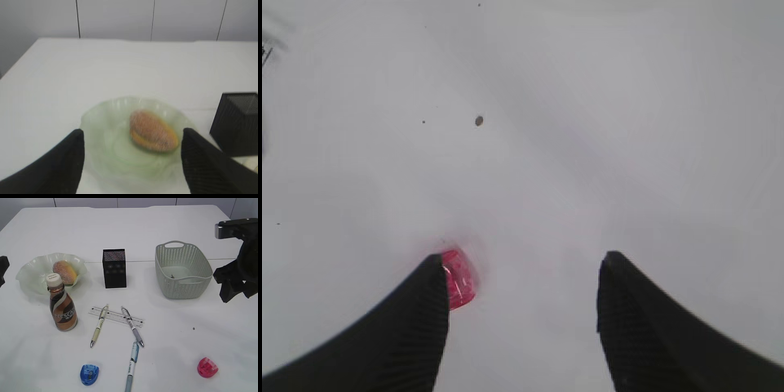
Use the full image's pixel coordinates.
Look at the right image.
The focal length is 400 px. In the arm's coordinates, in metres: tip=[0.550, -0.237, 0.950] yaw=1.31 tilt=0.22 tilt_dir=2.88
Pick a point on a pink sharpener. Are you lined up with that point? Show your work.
Pink sharpener: pixel (459, 280)
Going straight down, the gripper lands at: (516, 168)
Error right in the image ≈ -0.040 m
Error up in the image ≈ -0.074 m
Image right, in the arm's axes = (cos(yaw), sin(yaw)) = (cos(1.31), sin(1.31)) = (0.258, 0.966)
Image up, in the arm's axes = (-sin(yaw), cos(yaw)) = (-0.966, 0.258)
Move = error right · image right + error up · image up = -0.040 · (0.258, 0.966) + (-0.074) · (-0.966, 0.258) = (0.061, -0.058) m
Target = tip + move = (0.550, -0.237) + (0.061, -0.058) = (0.611, -0.295) m
Length of the move = √(0.061² + (-0.058)²) = 0.084 m
Lined up (within 0.02 m)? 0.084 ≥ 0.02, so no
